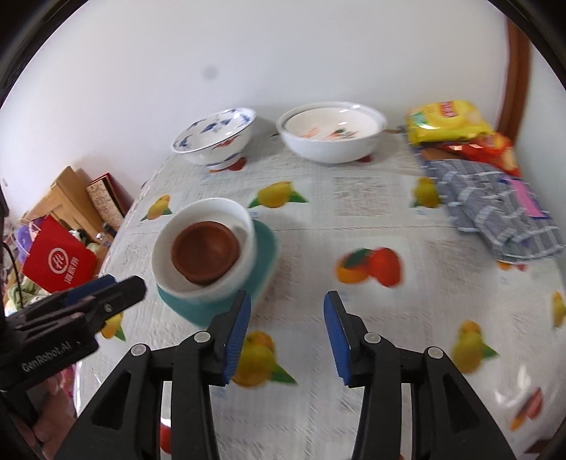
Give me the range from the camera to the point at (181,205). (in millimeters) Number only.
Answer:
369
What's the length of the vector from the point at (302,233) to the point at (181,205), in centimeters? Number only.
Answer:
24.0
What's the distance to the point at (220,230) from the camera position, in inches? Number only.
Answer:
9.1
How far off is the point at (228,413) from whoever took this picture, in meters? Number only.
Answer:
0.169
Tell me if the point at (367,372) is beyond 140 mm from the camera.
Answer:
Nope.
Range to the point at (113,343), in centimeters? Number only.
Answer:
22.4
